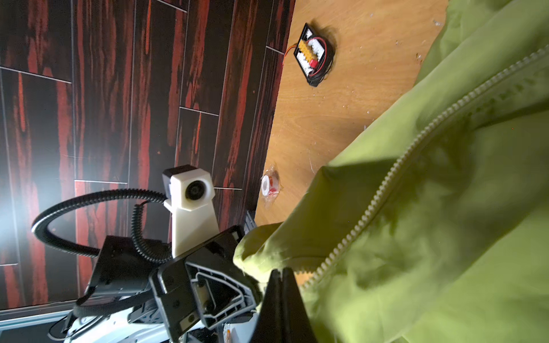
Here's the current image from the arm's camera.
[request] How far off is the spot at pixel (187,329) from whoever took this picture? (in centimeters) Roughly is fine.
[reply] Approximately 18 centimeters.
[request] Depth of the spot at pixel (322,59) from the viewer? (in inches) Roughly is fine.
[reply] The camera is 14 inches from the spot at pixel (322,59).
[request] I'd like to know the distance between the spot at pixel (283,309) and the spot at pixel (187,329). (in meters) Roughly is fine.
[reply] Looks like 0.17 meters.
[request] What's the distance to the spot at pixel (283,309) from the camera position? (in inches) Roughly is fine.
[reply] 3 inches or so.
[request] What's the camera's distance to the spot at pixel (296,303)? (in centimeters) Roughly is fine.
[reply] Approximately 7 centimeters.
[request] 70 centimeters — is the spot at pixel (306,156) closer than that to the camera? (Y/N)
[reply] Y.
